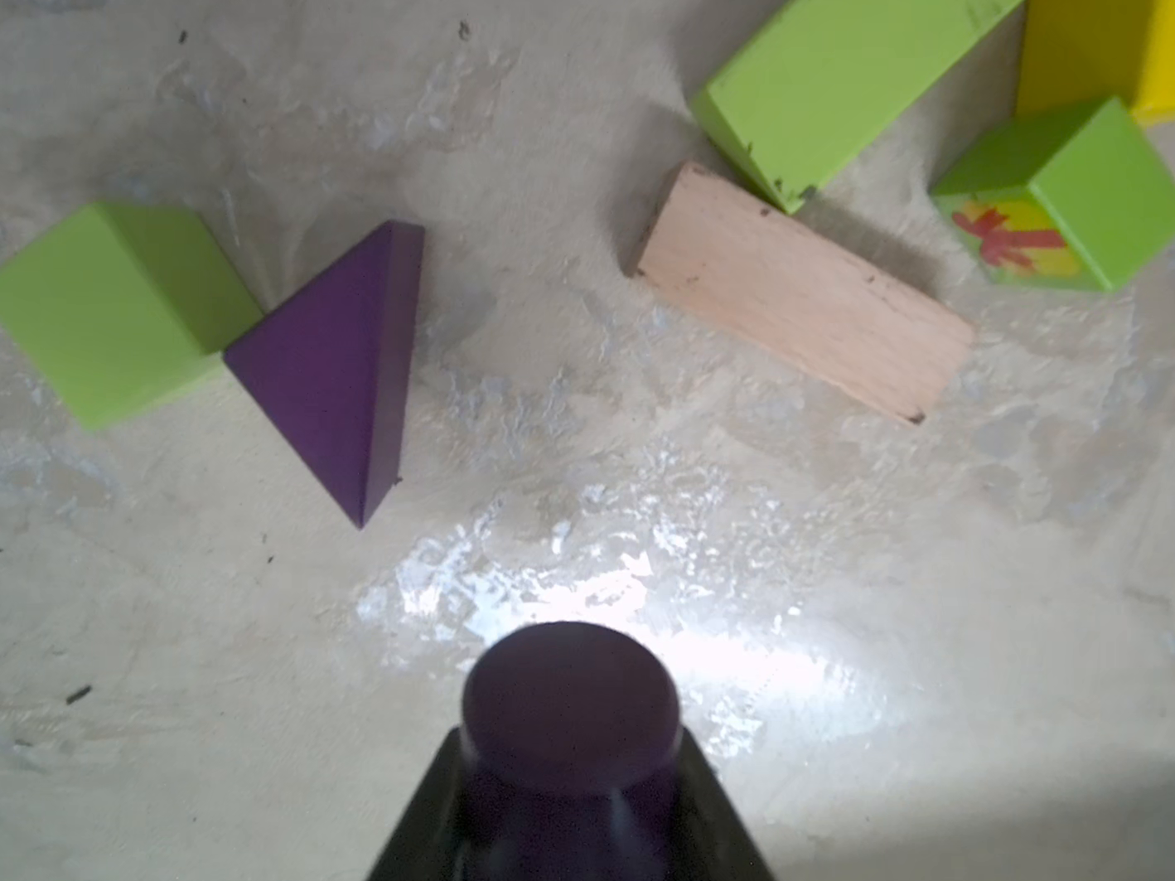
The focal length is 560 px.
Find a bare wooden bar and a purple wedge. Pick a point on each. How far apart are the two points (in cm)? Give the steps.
Bare wooden bar: pixel (800, 296), depth ≈ 11.7 cm
Purple wedge: pixel (340, 365), depth ≈ 10.5 cm
Difference in the image plane ≈ 9.3 cm
Depth difference = 11.7 - 10.5 = 1.2 cm
Distance = √(difference in the image plane² + depth difference²) = √(9.3² + 1.2²) = 9.4 cm
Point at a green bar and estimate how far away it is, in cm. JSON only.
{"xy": [859, 63], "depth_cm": 10.4}
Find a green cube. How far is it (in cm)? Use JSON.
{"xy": [112, 313], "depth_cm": 10.1}
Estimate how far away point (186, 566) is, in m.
0.148
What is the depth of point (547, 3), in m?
0.115
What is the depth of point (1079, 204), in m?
0.100
